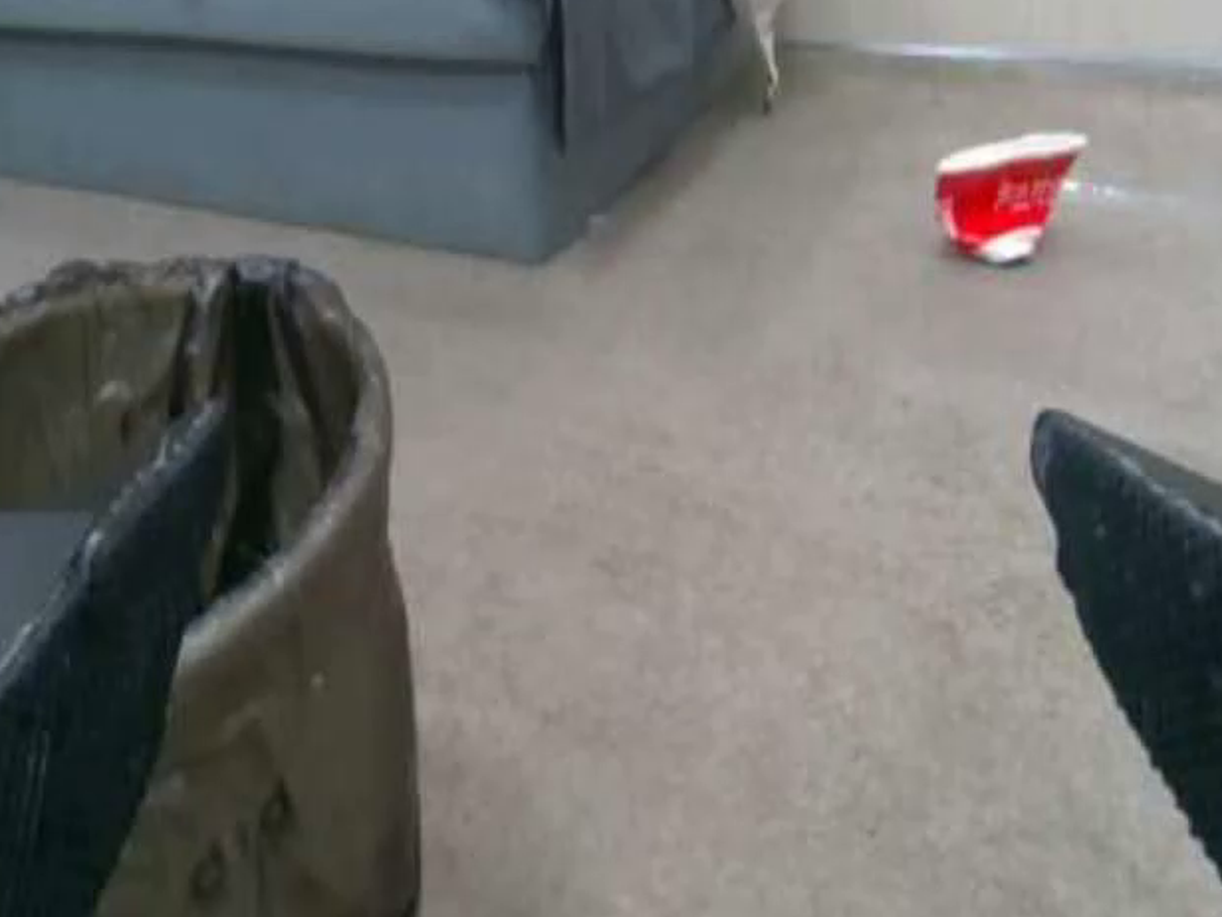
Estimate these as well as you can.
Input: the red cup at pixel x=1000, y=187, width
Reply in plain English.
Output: 11.7 centimeters wide.
